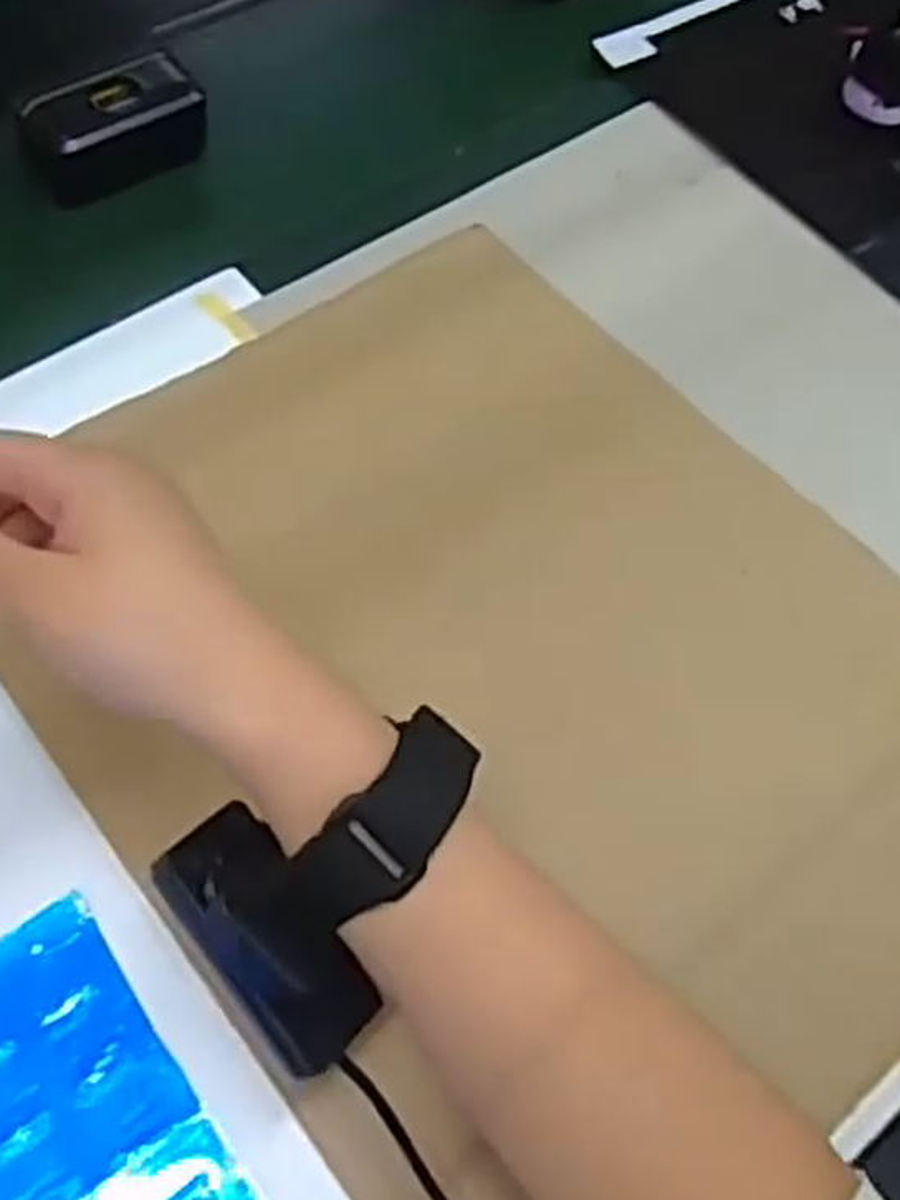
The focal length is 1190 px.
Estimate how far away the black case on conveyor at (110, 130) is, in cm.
57.2
